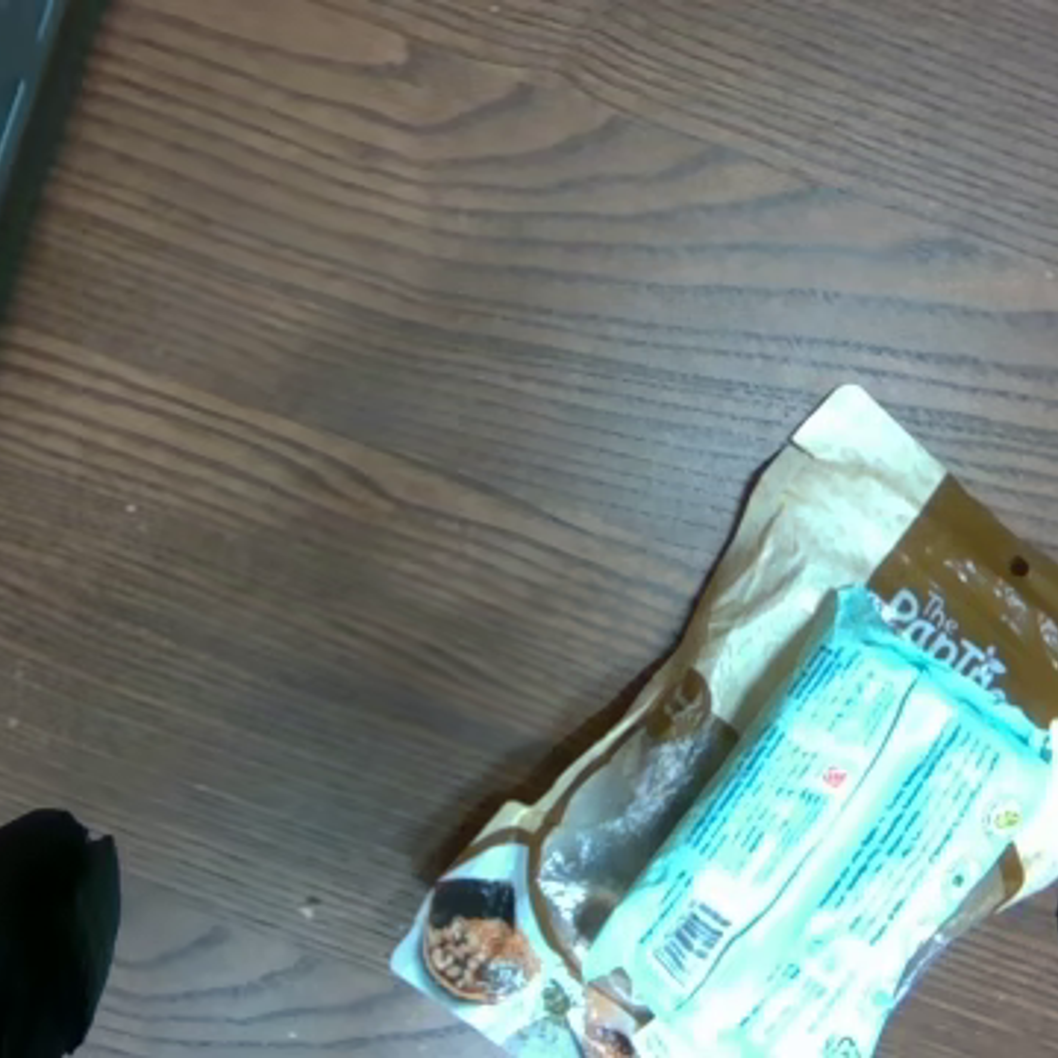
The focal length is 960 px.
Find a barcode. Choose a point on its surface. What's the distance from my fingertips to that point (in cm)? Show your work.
Where the fingertips would meet: at (547, 869), depth ≈ 9.5 cm
Barcode: at (692, 941), depth ≈ 25.5 cm
Ahead = object depth - fingertip depth = 25.5 - 9.5 = 16.0 cm
Right of the fingertips ≈ 3.7 cm
Down from the fingertips ≈ 7.6 cm
Total distance = sqrt(ahead^2 + right^2 + down^2) = sqrt(16.0^2 + 3.7^2 + 7.6^2) = 18.1 cm
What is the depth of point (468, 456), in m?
0.298
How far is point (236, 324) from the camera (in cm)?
29.4
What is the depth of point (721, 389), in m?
0.298
